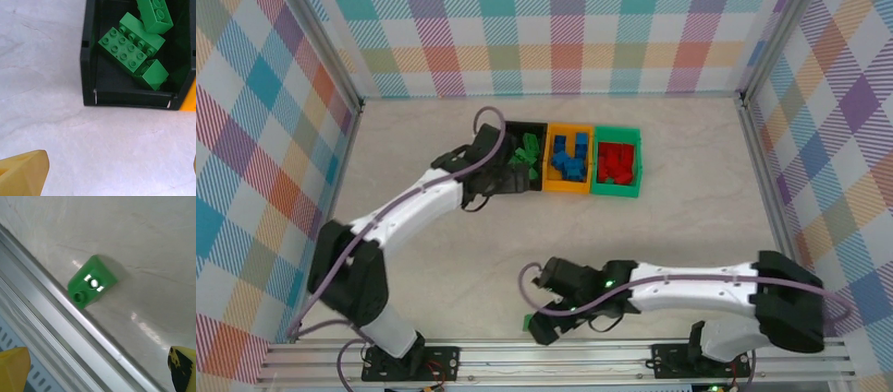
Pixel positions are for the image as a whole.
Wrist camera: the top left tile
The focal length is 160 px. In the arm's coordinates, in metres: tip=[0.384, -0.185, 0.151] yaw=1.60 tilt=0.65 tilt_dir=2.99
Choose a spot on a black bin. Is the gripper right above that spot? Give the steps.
Black bin: at (87, 61)
Where the gripper would land: (108, 141)
Error right in the image ~ -0.025 m
Error up in the image ~ 0.081 m
Image right, in the arm's axes = (cos(yaw), sin(yaw)) = (cos(1.60), sin(1.60)) = (-0.029, 1.000)
Image up, in the arm's axes = (-sin(yaw), cos(yaw)) = (-1.000, -0.029)
Move = error right * image right + error up * image up = -0.025 * (-0.029, 1.000) + 0.081 * (-1.000, -0.029) = (-0.080, -0.027) m
Goal = tip + move = (0.384, -0.185) + (-0.080, -0.027) = (0.304, -0.212) m
Distance to move = sqrt((-0.080)**2 + (-0.027)**2) = 0.084 m
Lined up (within 0.02 m)? 0.084 >= 0.02, so no
